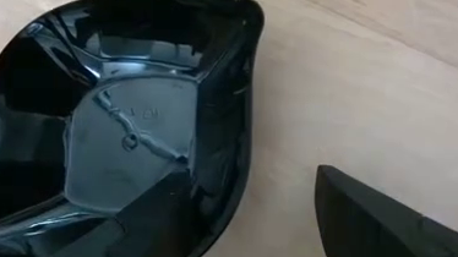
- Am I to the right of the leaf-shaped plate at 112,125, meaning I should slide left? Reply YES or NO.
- YES.
